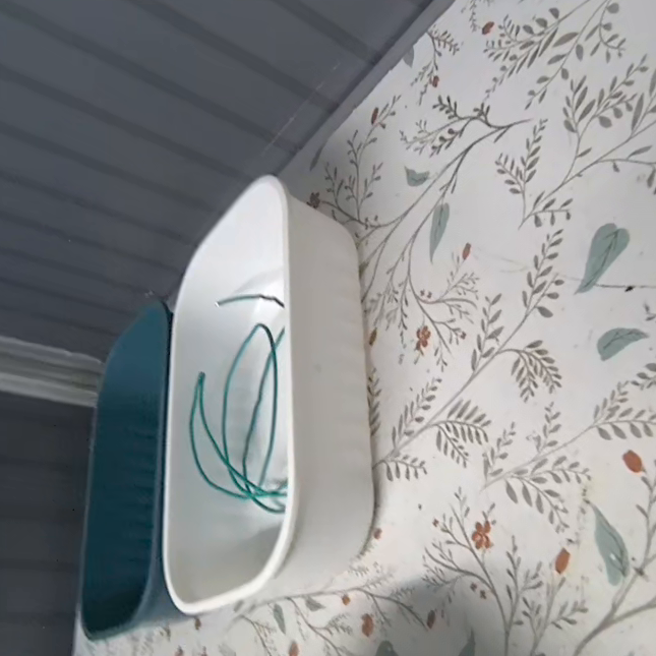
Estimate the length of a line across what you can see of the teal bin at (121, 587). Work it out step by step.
Real size ≈ 24.0 cm
Opposite edges: (121, 334), (130, 627)
Size in pixels = √((130 − 121)² + (627 − 334)²) = 293 px
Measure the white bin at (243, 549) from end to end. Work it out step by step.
Real size ≈ 24.1 cm
Opposite edges: (267, 177), (267, 595)
Size in pixels = 595 − 177 = 418 px
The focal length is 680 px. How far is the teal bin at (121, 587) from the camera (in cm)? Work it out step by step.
Depth = focal length × real size / size in pixels = 680 × 24.0 / 293 = 55.7 cm
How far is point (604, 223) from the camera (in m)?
0.303
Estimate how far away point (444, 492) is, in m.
0.353
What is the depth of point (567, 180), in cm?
32.4
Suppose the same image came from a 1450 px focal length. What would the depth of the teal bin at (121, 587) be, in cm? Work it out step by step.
Depth = focal length × real size / size in pixels = 1450 × 24.0 / 293 = 118.8 cm
